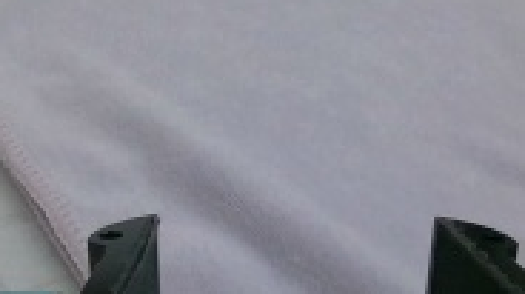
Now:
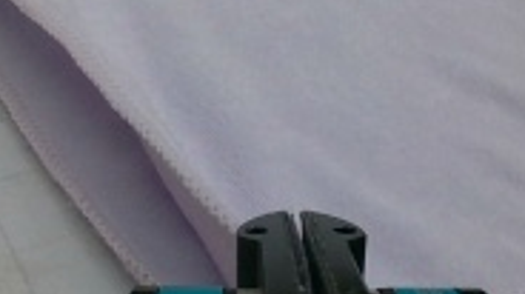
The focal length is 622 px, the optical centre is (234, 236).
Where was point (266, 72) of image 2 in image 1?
[291, 155]
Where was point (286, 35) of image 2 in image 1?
[307, 112]
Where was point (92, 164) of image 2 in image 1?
hidden
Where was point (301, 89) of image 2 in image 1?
[326, 173]
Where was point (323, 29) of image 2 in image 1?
[342, 105]
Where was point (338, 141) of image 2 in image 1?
[368, 230]
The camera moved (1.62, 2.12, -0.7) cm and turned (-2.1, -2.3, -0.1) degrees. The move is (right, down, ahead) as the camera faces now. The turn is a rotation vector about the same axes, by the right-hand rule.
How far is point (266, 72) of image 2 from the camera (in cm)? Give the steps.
Same point in image 1: (291, 155)
Lens distortion: small
With the camera's turn undone = (291, 155) rotated by (2.1, 2.3, 0.1) degrees = (317, 131)
Disparity in y = 131 - 72 = 59 px
Pixels from centre = 131 - 236 = -105 px
Depth = (focal length * move down - pixels from centre * move ahead) / disparity = (622 * 2.12 - (-105) * (-0.7)) / 59 = (1318.64 - 73.5) / 59 = 1245.14 / 59 = 21.1 cm
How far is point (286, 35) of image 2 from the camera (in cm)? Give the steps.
Same point in image 1: (307, 112)
Lens distortion: small
With the camera's turn undone = (307, 112) rotated by (2.1, 2.3, 0.1) degrees = (333, 87)
Disparity in y = 87 - 35 = 52 px
Pixels from centre = 87 - 236 = -149 px
Depth = (focal length * move down - pixels from centre * move ahead) / disparity = (622 * 2.12 - (-149) * (-0.7)) / 52 = (1318.64 - 104.3) / 52 = 1214.34 / 52 = 23.4 cm
